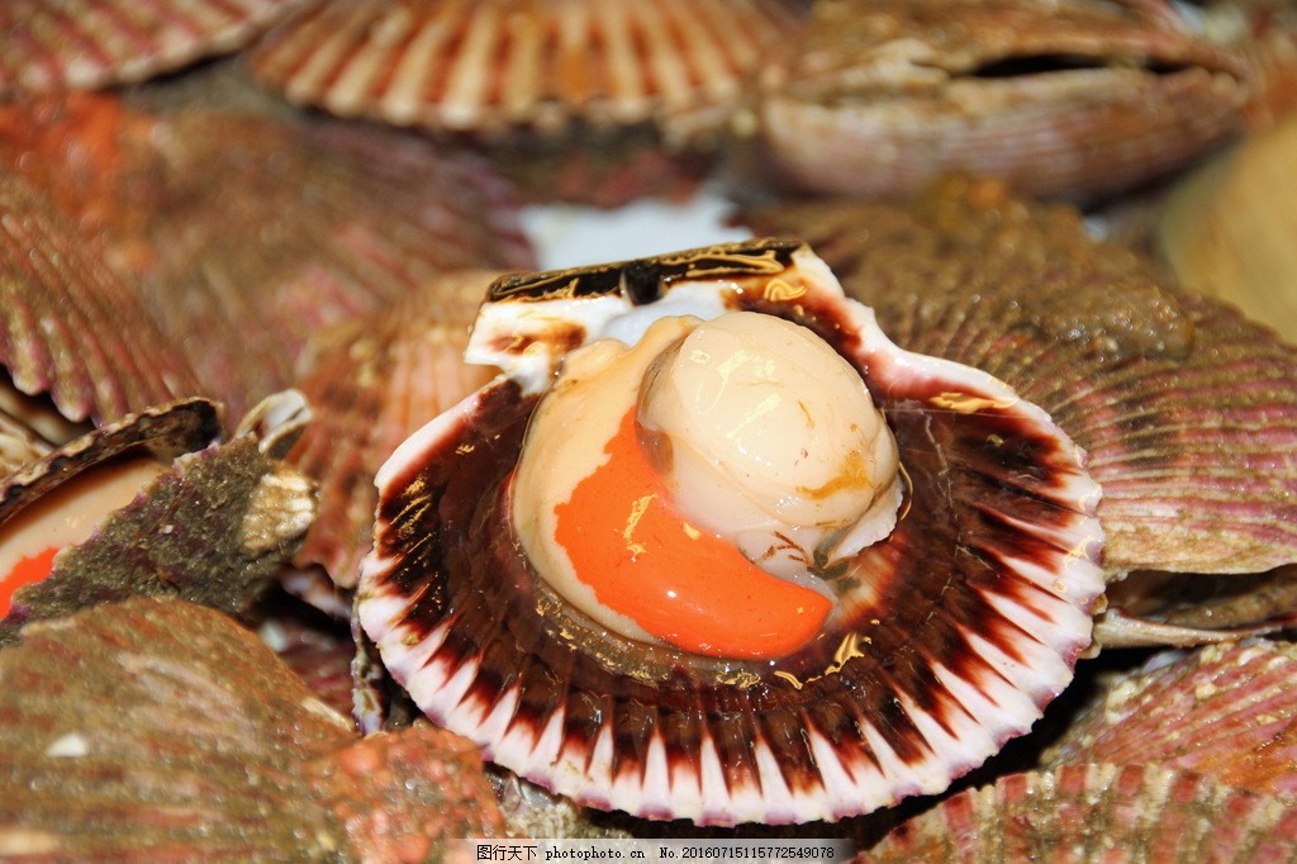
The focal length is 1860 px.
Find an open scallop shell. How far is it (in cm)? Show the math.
Pixel: (742, 718)
Opposite edges: (364, 569), (1100, 589)
Span in the image = √((1100 − 364)² + (589 − 569)²) = 736 px
Physical span ≈ 8.1 cm
Depth = focal length × physical span / span in the image = 1860 × 8.1 / 736 = 20.5 cm
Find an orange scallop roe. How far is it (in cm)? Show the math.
Pixel: (676, 564)
Opposite edges: (575, 489), (796, 650)
Span in the image = √((796 − 575)² + (650 − 489)²) = 273 px
Physical span ≈ 3.0 cm
Depth = focal length × physical span / span in the image = 1860 × 3.0 / 273 = 20.4 cm
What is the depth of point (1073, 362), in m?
0.22
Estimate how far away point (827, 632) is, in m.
0.20
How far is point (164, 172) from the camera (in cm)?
27.6
